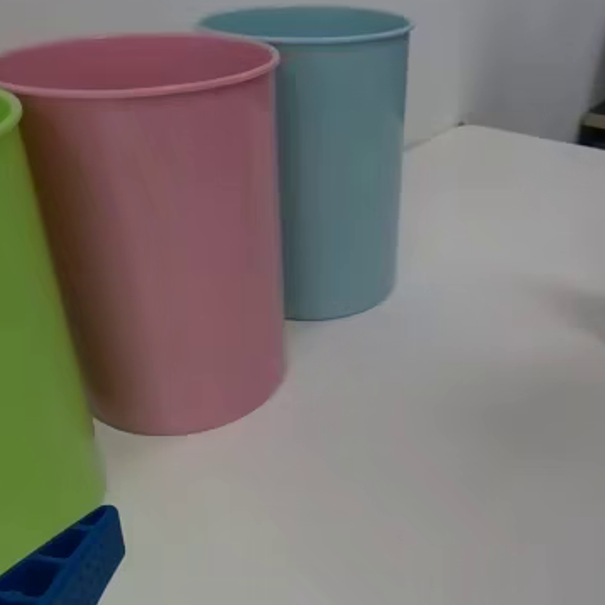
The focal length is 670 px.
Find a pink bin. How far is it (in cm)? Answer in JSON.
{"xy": [158, 195], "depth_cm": 32.4}
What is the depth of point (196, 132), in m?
0.318
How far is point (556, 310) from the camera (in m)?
0.547
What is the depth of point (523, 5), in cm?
100.9
